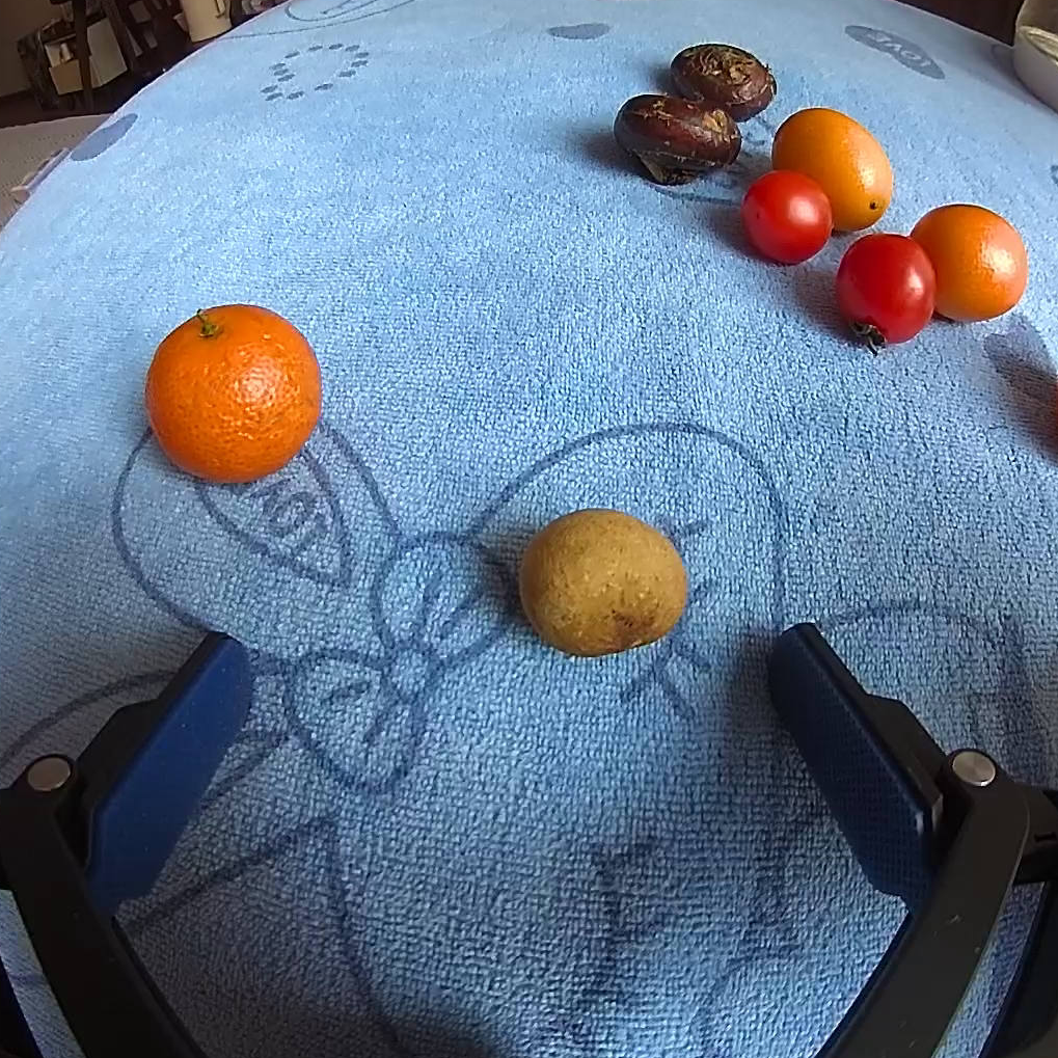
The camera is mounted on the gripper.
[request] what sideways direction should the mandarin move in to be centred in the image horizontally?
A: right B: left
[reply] A: right
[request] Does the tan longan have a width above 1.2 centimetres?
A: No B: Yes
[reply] B: Yes
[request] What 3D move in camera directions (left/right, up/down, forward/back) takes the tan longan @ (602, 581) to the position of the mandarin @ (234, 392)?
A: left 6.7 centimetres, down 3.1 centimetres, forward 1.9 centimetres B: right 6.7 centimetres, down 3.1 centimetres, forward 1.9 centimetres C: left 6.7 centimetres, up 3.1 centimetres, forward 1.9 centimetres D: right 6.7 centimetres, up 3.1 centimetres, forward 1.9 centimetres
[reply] C: left 6.7 centimetres, up 3.1 centimetres, forward 1.9 centimetres
